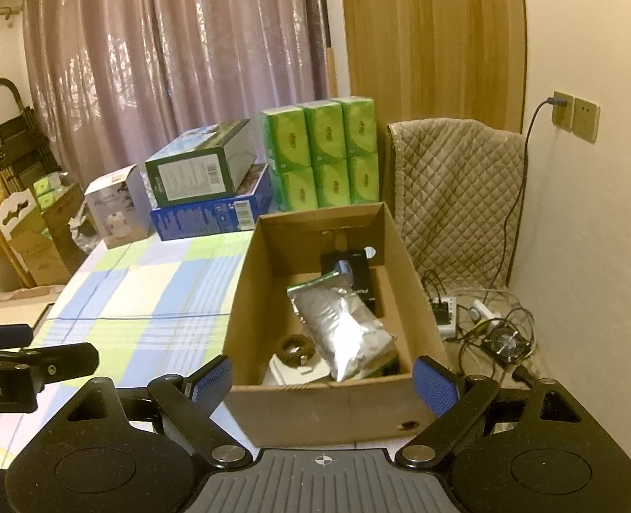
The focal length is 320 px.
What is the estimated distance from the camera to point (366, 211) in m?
0.53

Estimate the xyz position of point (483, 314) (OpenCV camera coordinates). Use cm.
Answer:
(47.2, 15.7, 81.8)

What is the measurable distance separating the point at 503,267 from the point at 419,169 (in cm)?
44.2

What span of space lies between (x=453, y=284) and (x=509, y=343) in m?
0.27

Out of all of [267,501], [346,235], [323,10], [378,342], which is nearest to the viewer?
[267,501]

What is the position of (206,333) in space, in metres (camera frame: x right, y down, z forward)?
(-0.182, 0.126, 0.509)

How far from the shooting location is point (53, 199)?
1251mm

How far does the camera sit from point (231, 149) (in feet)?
2.28

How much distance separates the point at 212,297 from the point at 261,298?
146 mm

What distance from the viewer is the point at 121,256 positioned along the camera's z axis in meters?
0.75

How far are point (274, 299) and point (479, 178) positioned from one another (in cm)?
64.8

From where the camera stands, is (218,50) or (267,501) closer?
(267,501)

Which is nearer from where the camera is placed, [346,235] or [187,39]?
[346,235]

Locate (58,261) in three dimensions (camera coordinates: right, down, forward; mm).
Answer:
(-1168, -9, 1135)

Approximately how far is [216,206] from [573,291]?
0.89 meters

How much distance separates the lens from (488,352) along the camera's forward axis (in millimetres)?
746

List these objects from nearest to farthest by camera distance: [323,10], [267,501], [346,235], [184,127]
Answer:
[267,501] < [346,235] < [323,10] < [184,127]

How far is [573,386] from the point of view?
57.8cm

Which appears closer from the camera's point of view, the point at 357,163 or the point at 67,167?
the point at 357,163

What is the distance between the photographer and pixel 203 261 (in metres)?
0.69

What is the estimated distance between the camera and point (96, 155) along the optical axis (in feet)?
5.25

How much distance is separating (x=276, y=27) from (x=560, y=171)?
1.37m

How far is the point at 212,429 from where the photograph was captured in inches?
2.49
